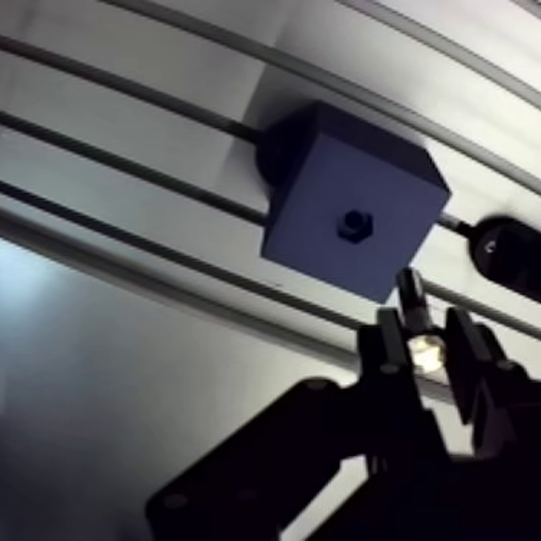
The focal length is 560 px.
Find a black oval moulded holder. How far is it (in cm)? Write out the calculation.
Position in the image: (533, 262)
Endpoints: (511, 289), (538, 230)
Size in pixels = √((538 - 511)² + (289 - 230)²) = 65 px
True size ≈ 4.5 cm
Depth = focal length × true size / size in pixels = 560 × 4.5 / 65 = 38.8 cm
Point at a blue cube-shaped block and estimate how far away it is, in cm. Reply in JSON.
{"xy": [337, 173], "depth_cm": 26.5}
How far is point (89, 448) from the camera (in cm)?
45.4
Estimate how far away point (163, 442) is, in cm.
44.9
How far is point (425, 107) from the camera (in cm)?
31.6
